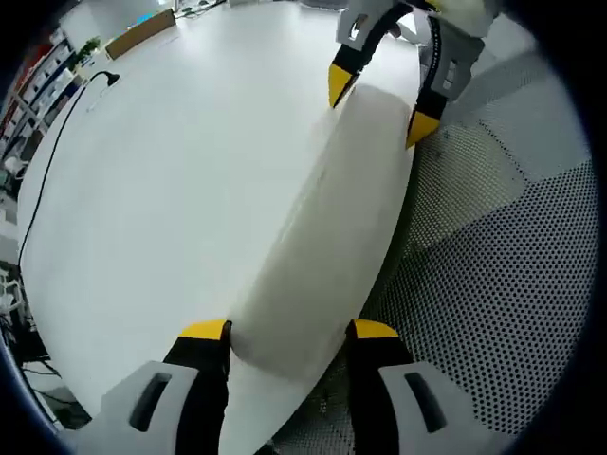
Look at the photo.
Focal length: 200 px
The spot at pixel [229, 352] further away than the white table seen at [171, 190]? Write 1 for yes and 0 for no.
0

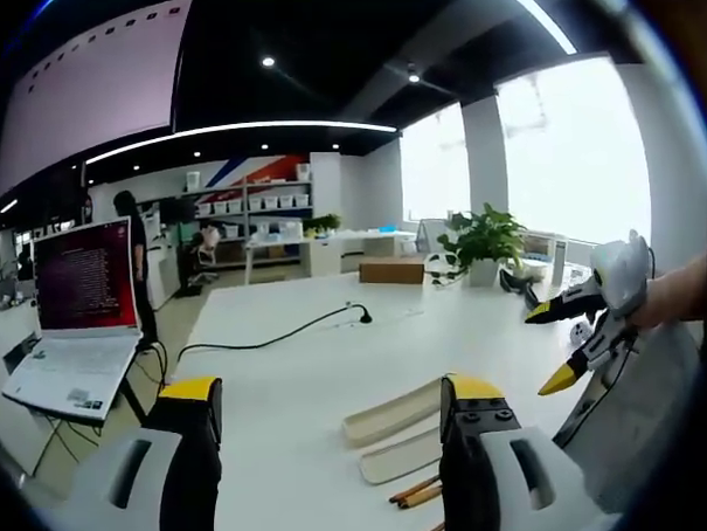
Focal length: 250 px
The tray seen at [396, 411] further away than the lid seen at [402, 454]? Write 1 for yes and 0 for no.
1

